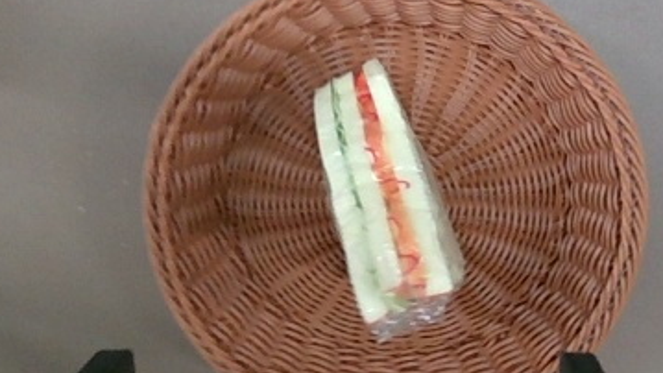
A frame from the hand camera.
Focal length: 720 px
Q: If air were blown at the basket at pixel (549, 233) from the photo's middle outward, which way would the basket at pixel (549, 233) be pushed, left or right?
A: right
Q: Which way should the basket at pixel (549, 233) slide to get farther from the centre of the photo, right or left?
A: right
